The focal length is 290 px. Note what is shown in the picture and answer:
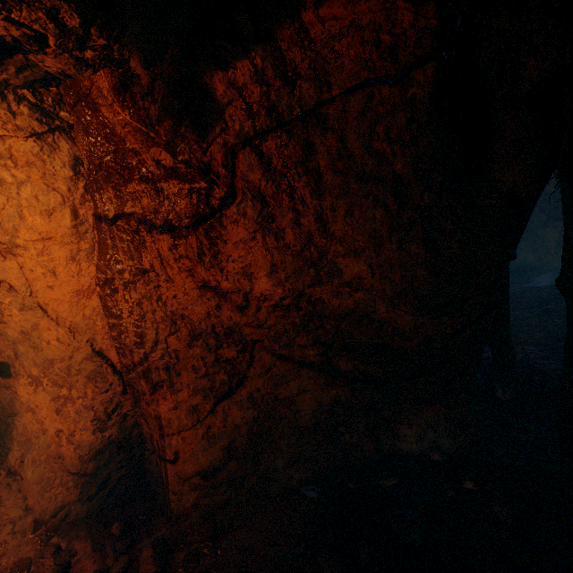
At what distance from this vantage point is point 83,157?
2.61 m

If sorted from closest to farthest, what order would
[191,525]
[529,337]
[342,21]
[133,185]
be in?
[342,21], [133,185], [191,525], [529,337]

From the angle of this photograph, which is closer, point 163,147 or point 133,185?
point 163,147

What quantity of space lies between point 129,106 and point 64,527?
13.7 feet

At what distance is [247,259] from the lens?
2713mm

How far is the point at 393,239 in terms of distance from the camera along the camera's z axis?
2.50m

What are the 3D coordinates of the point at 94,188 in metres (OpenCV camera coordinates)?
(-1.84, -0.94, 2.74)

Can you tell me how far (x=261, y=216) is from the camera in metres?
2.58

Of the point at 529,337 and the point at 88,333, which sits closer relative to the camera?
the point at 88,333

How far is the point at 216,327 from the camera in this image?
9.76ft

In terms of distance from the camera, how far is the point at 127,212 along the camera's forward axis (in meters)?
2.68

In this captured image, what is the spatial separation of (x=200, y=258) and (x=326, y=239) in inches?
47.3

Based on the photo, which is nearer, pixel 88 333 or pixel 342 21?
pixel 342 21

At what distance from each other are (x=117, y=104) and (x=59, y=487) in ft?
12.8

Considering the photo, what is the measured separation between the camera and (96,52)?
1770 millimetres

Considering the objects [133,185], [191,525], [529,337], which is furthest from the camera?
[529,337]

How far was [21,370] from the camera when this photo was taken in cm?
355

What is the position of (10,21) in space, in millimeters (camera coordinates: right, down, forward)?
(-1483, -1420, 1538)

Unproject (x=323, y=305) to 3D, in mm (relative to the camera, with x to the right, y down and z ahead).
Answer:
(364, 189, 2807)

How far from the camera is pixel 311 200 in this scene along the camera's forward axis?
254 cm

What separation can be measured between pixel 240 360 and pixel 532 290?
8.60m

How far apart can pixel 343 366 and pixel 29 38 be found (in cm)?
346

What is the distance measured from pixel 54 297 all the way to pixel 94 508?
7.95 ft
